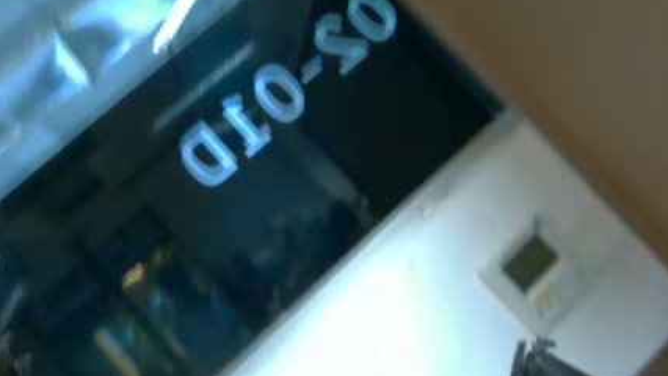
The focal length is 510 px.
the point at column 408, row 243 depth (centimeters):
76
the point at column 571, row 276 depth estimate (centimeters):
78
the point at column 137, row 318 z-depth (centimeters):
72
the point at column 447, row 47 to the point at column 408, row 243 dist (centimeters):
33
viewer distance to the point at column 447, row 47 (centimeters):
85
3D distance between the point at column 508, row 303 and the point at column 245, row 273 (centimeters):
38
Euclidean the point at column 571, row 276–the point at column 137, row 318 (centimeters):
63
